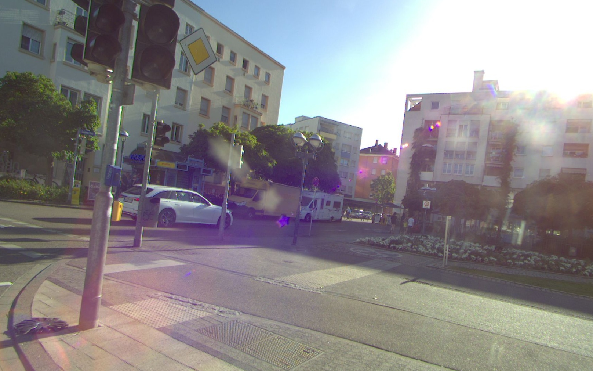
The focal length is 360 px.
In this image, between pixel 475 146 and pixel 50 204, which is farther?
pixel 475 146

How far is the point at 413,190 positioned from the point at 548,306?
44.7m

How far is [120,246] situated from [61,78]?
74.6 ft

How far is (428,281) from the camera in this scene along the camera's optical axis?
893cm

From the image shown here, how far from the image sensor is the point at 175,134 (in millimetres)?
35218

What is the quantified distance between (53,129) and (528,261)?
862 inches

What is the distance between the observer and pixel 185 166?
22856 millimetres

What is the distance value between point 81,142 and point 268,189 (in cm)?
1164

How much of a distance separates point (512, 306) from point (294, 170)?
24.8 m

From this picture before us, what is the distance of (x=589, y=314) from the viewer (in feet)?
23.9

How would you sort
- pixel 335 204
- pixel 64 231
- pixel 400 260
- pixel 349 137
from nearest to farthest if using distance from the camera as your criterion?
1. pixel 64 231
2. pixel 400 260
3. pixel 335 204
4. pixel 349 137

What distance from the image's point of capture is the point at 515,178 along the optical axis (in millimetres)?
44733

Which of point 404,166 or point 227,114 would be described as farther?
point 404,166

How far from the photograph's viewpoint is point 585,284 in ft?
35.3

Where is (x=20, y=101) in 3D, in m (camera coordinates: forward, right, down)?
(16.58, -12.06, -3.51)

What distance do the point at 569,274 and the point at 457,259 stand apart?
4.08m

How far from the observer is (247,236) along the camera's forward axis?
1520cm

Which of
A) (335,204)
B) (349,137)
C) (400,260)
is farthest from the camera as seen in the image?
(349,137)

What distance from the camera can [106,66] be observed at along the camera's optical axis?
3.56m

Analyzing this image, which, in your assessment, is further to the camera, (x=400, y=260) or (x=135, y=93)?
(x=400, y=260)

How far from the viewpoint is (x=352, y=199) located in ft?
258

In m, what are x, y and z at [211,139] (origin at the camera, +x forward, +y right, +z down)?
(27.53, -6.30, -3.27)

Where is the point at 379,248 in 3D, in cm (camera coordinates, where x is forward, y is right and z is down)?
(1458, 341, 248)
